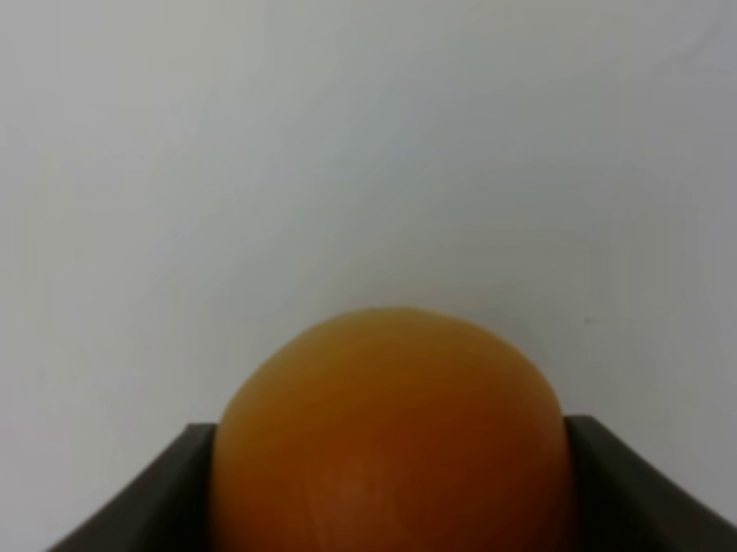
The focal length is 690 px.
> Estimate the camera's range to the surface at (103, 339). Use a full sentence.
The camera's distance to the surface at (103, 339) comes out to 0.164m.
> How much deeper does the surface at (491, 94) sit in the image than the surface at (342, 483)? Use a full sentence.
The distance from the camera to the surface at (491, 94) exceeds that to the surface at (342, 483) by 0.062m.
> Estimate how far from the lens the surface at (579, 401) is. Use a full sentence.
From the viewpoint of this photo, the surface at (579, 401) is 0.171m away.
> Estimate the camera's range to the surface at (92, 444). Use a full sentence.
Looking through the camera, the surface at (92, 444) is about 0.171m away.
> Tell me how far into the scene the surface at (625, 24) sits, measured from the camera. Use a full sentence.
Seen from the camera, the surface at (625, 24) lies at a depth of 0.147m.
